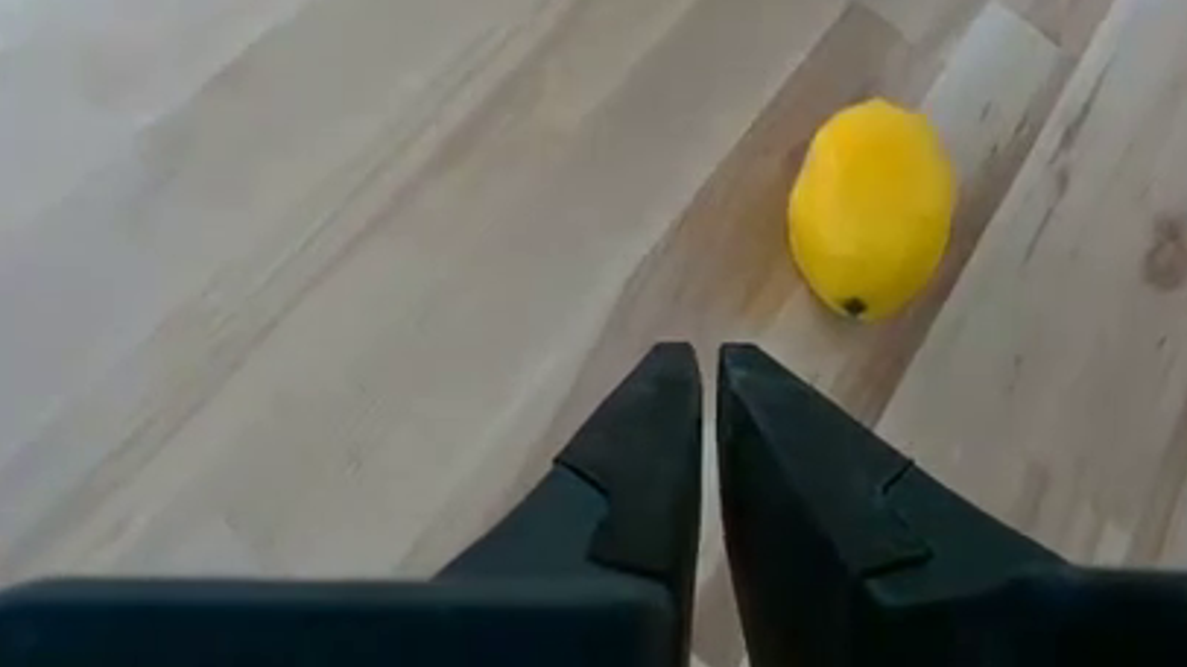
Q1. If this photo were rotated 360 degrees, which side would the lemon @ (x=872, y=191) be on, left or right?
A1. right

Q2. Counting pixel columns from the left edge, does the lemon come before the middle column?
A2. no

